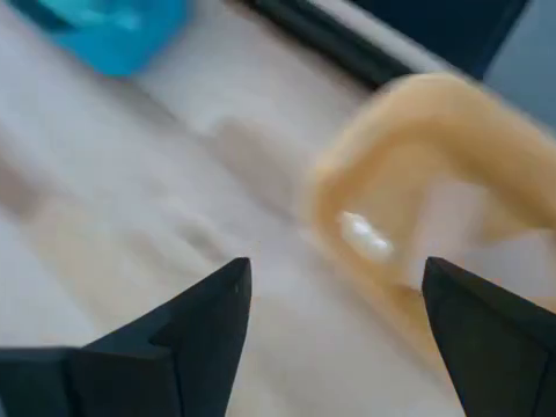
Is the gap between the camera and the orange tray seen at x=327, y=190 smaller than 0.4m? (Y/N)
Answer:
Y
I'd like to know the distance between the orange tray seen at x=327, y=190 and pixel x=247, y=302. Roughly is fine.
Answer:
0.11m
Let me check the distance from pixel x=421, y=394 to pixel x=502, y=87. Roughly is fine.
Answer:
0.22m
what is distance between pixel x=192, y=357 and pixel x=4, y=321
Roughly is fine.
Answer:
0.27m
